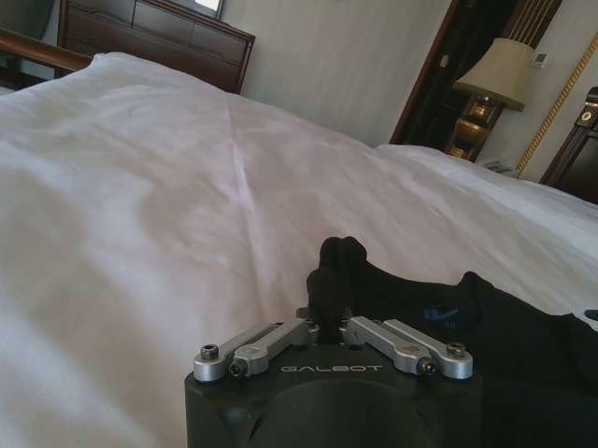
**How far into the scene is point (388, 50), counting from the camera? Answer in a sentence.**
The depth is 321.2 cm.

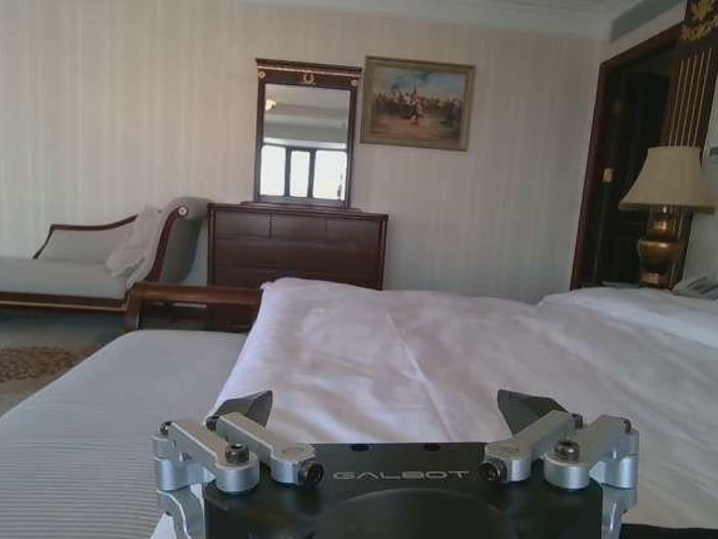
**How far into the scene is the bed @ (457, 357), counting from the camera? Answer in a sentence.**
The depth is 94.5 cm.

